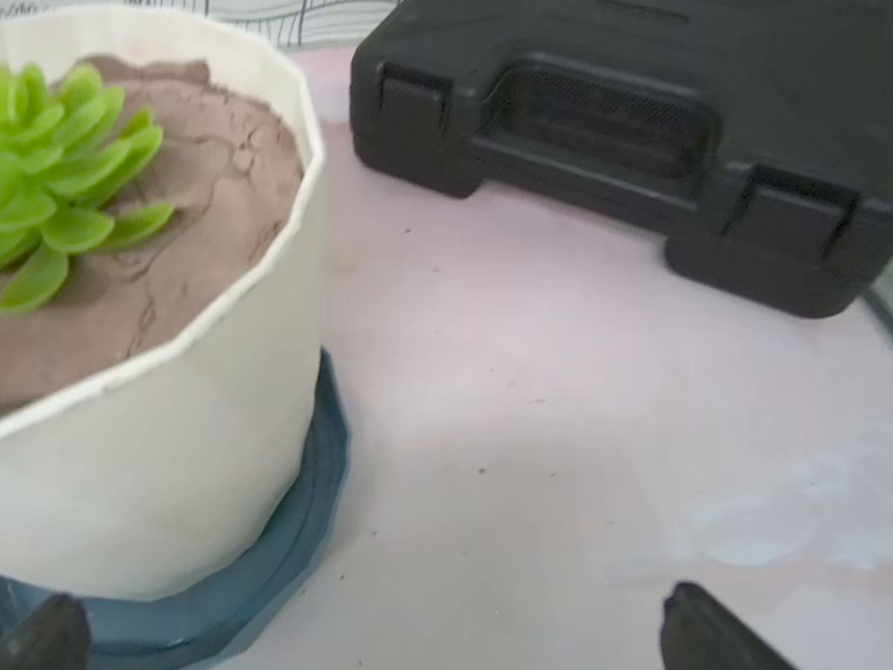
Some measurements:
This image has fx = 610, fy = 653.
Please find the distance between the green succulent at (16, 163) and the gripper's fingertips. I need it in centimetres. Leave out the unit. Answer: 11.3
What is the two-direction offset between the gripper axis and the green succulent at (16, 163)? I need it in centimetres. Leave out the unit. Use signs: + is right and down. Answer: [-7.8, -4.9]
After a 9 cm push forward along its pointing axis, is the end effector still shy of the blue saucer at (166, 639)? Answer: nope
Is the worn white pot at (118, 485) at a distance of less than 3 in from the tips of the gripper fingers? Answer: yep
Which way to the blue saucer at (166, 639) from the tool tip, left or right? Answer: left
